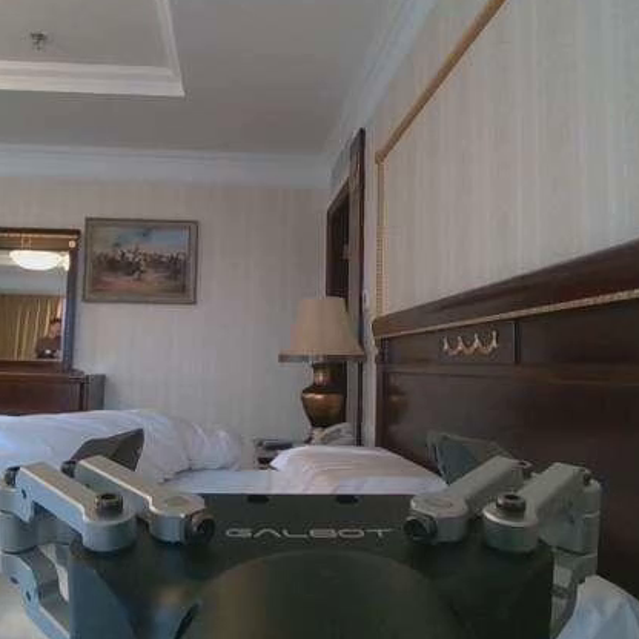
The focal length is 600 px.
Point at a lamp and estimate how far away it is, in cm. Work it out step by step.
Location: (321, 341)
Edge pixels: (300, 302), (342, 408)
Span in the image = sqrt((342 - 300)**2 + (408 - 302)**2) = 114 px
Actual span ~ 53.2 cm
Distance from the camera = focal length * actual span / span in the image = 600 * 53.2 / 114 = 280.0 cm
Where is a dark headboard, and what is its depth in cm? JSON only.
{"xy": [553, 383], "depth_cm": 111.7}
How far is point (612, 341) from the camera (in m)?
0.950
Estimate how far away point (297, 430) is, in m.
3.985
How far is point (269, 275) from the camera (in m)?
4.084
